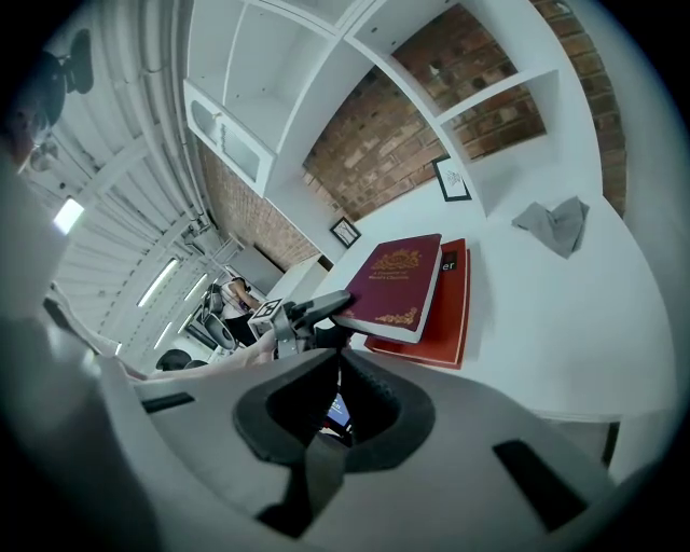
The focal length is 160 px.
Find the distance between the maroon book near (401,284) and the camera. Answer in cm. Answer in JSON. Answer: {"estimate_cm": 24.8}
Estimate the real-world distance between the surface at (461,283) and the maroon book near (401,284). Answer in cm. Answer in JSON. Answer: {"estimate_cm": 10.8}
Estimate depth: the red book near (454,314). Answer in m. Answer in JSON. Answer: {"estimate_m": 0.213}
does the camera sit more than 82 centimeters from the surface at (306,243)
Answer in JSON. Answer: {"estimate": true}
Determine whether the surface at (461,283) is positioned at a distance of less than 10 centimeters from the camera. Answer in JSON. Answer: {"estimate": false}
